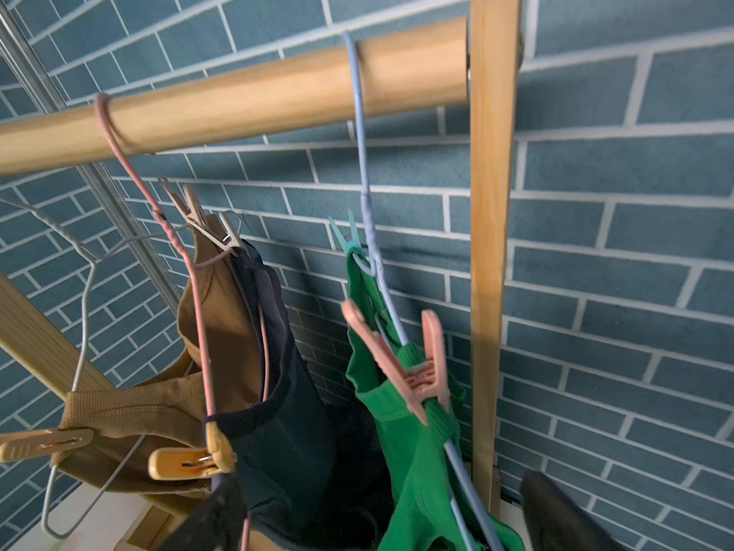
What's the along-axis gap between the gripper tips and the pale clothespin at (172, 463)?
2.1 inches.
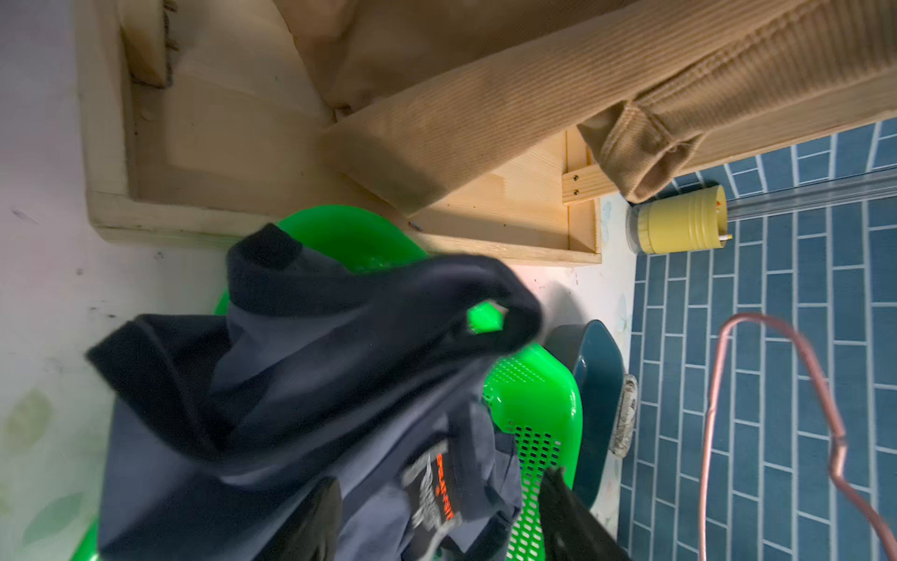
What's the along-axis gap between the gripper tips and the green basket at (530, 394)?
8.6 inches.
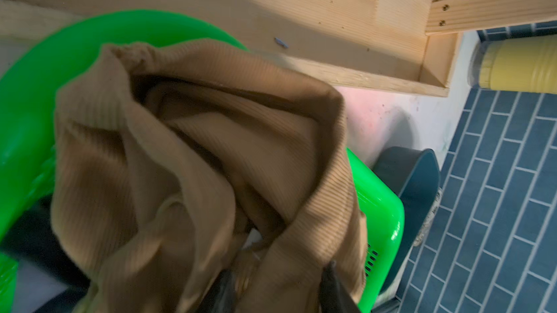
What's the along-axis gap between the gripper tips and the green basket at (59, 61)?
0.9 inches.
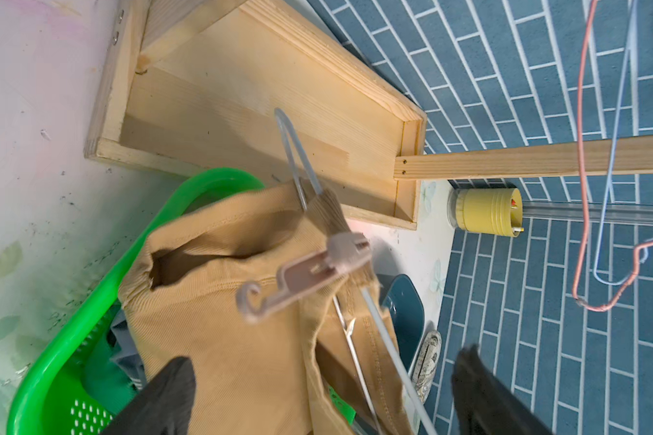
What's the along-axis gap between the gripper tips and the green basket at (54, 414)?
3.6 inches.
